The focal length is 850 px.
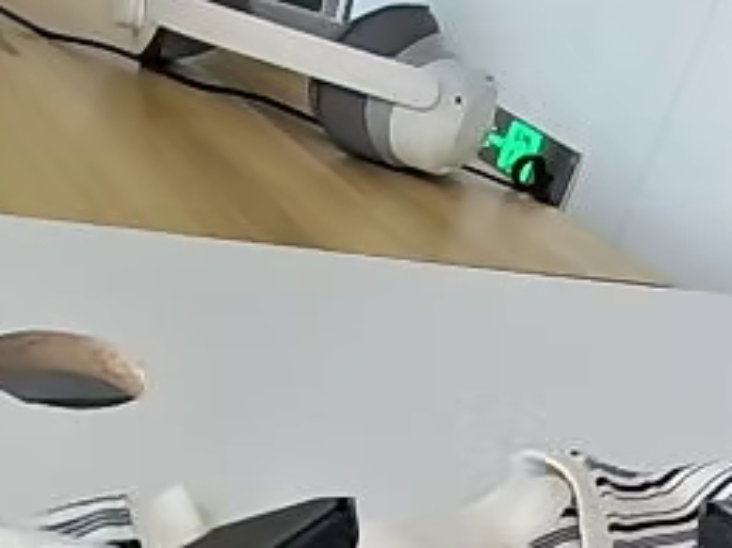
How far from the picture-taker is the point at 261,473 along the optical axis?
0.271 m

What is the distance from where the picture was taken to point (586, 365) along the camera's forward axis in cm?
44.1

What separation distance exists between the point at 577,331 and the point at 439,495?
23.2 centimetres

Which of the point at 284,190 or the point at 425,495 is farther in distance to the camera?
the point at 284,190

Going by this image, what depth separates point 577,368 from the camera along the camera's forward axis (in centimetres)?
43.2

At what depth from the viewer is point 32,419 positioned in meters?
0.270

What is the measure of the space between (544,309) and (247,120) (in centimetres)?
29.0

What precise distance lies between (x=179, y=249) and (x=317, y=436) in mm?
147

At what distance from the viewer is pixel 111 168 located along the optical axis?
0.495 meters

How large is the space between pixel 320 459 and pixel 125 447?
5.9cm

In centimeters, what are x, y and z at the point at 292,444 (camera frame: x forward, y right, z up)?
(29.2, -2.5, -5.6)

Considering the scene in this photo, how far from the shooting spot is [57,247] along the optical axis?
38.2 centimetres

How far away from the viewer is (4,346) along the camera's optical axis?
303 mm

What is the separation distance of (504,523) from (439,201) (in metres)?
0.425

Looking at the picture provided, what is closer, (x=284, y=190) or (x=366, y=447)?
(x=366, y=447)

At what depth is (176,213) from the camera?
46.7cm

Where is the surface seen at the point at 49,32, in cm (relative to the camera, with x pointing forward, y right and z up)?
(71.8, -21.2, 15.8)

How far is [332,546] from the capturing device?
0.094 meters

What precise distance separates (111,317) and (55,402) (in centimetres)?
6.3

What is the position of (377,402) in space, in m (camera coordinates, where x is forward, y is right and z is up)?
(0.337, 0.003, -0.049)
